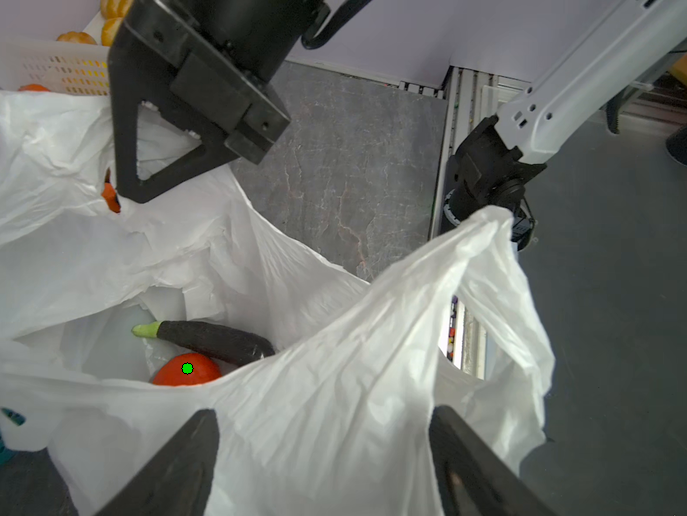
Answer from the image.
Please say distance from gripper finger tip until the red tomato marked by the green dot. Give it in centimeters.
Distance is 25.5 centimeters.

